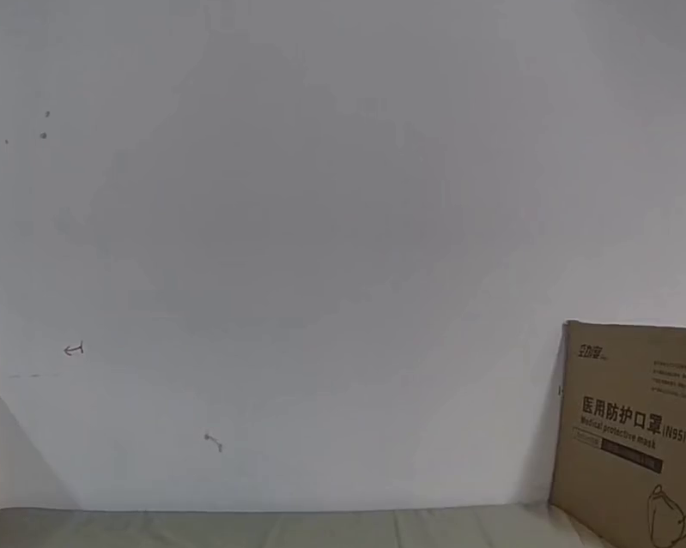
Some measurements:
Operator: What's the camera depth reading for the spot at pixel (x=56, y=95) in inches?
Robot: 42.5 in.
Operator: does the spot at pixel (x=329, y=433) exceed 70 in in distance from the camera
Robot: Nope.
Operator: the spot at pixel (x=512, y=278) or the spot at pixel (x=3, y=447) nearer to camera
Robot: The spot at pixel (x=3, y=447).
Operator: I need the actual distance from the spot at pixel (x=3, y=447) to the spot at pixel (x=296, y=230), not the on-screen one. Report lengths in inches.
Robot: 35.6 in.
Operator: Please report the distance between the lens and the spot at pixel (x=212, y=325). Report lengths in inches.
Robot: 42.9 in.
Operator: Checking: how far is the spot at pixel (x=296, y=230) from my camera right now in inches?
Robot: 45.4 in.
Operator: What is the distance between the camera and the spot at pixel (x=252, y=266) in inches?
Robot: 44.3 in.
